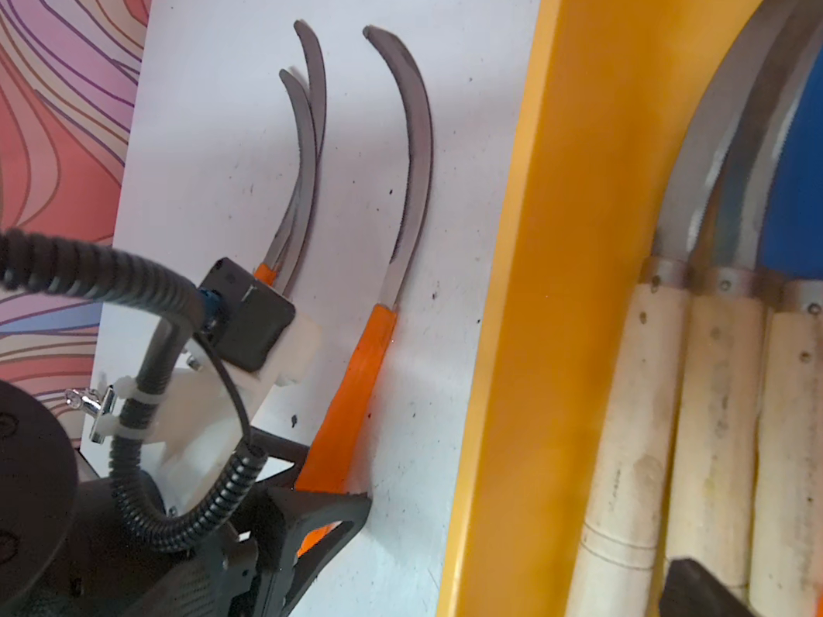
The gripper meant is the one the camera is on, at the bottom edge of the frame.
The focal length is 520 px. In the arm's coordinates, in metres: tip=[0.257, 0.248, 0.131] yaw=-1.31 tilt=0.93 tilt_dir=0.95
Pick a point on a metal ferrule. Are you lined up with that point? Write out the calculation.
Metal ferrule: at (808, 296)
Where the gripper would land if lowered vertically: (637, 516)
Gap right in the picture ≈ 0.051 m
Gap up in the picture ≈ 0.061 m
Picture right, in the arm's axes = (cos(yaw), sin(yaw)) = (cos(-1.31), sin(-1.31)) = (0.258, -0.966)
Picture up, in the arm's axes = (-sin(yaw), cos(yaw)) = (0.966, 0.258)
Move = gap right · picture right + gap up · picture up = 0.051 · (0.258, -0.966) + 0.061 · (0.966, 0.258) = (0.072, -0.034) m
Goal = tip + move = (0.257, 0.248) + (0.072, -0.034) = (0.329, 0.214) m
Distance to move = √(0.072² + (-0.034)²) = 0.080 m
Lined up (within 0.02 m)? 0.080 ≥ 0.02, so no
